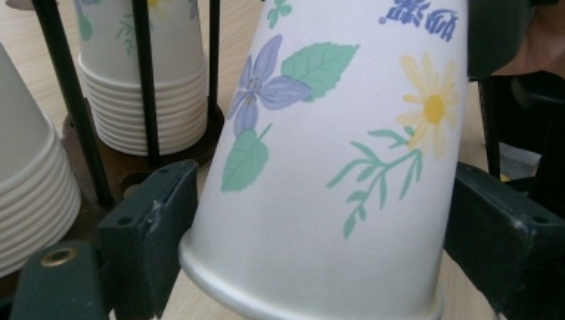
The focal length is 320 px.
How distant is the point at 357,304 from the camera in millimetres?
60

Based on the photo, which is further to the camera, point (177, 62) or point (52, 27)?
point (177, 62)

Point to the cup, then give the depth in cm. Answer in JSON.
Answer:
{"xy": [323, 164], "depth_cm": 5.9}

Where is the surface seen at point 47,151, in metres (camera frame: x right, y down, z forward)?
(-0.099, -0.004, 0.134)

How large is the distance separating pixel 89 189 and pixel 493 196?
18.8 cm

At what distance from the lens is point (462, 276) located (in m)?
0.192

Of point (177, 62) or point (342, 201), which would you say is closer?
point (342, 201)

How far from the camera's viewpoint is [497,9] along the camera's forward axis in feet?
0.213

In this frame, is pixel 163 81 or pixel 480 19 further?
pixel 163 81

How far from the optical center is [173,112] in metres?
0.189

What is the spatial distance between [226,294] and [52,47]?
11.2 cm

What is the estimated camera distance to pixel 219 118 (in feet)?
0.812

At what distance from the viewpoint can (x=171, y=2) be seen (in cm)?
15.6

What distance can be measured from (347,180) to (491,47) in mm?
47

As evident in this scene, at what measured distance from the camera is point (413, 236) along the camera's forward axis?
0.205 ft

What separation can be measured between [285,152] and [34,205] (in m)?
0.128

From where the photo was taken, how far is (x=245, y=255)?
6.2cm

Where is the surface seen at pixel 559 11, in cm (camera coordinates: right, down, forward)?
(14.0, -7.5, 16.0)
